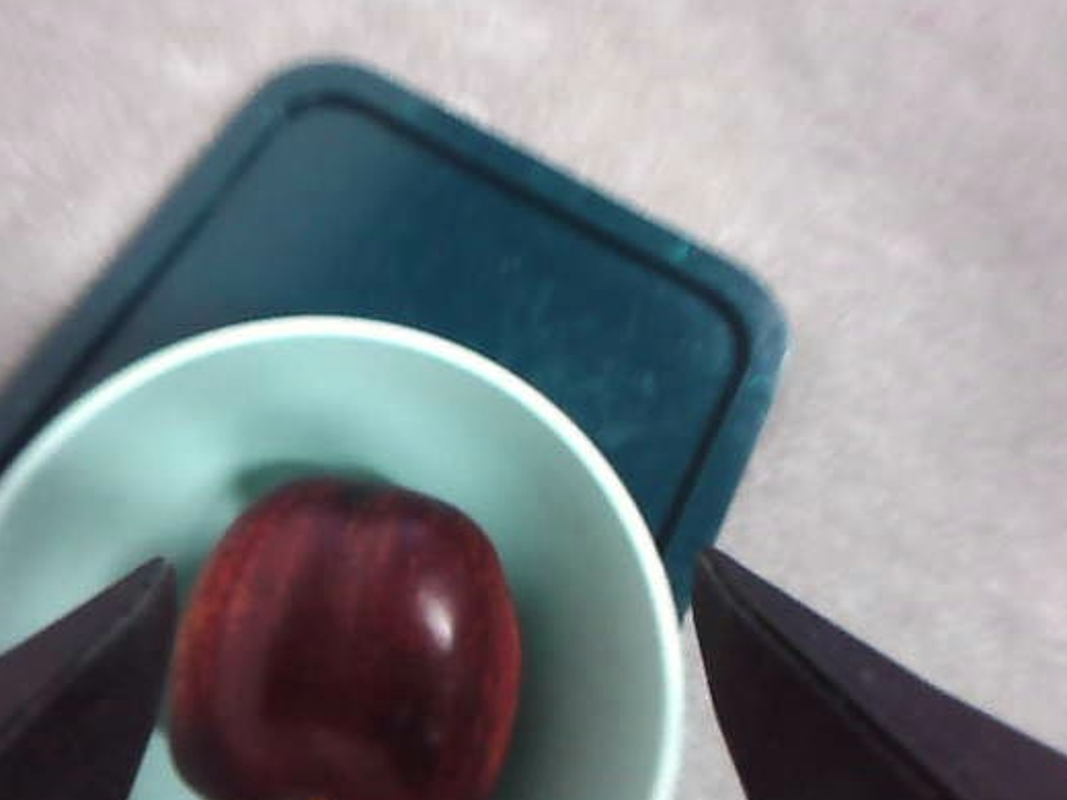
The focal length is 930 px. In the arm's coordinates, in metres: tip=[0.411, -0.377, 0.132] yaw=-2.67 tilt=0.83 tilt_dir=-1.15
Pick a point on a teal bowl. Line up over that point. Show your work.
Teal bowl: at (587, 540)
Where the gripper would land: (430, 641)
Error right in the image: about 0.031 m
Error up in the image: about 0.022 m
Image right, in the arm's axes = (cos(yaw), sin(yaw)) = (cos(-2.67), sin(-2.67)) = (-0.891, -0.454)
Image up, in the arm's axes = (-sin(yaw), cos(yaw)) = (0.454, -0.891)
Move = error right * image right + error up * image up = 0.031 * (-0.891, -0.454) + 0.022 * (0.454, -0.891) = (-0.018, -0.034) m
New position = tip + move = (0.411, -0.377) + (-0.018, -0.034) = (0.393, -0.411) m
Length of the move = sqrt((-0.018)^2 + (-0.034)^2) = 0.038 m
Lined up already (within 0.02 m)? 0.038 >= 0.02, so no
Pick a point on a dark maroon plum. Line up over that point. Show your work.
Dark maroon plum: at (345, 657)
Where the gripper would land: (430, 641)
Error right in the image: about -0.015 m
Error up in the image: about -0.003 m
Image right, in the arm's axes = (cos(yaw), sin(yaw)) = (cos(-2.67), sin(-2.67)) = (-0.891, -0.454)
Image up, in the arm's axes = (-sin(yaw), cos(yaw)) = (0.454, -0.891)
Move = error right * image right + error up * image up = -0.015 * (-0.891, -0.454) + (-0.003) * (0.454, -0.891) = (0.012, 0.009) m
New position = tip + move = (0.411, -0.377) + (0.012, 0.009) = (0.423, -0.368) m
Length of the move = sqrt(0.012^2 + 0.009^2) = 0.015 m
Lined up already (within 0.02 m)? 0.015 < 0.02, so yes
